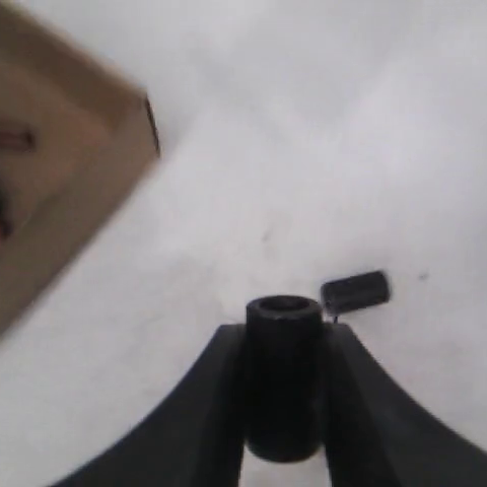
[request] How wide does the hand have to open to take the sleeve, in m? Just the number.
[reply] 0.016
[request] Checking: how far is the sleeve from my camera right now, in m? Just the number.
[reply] 0.105
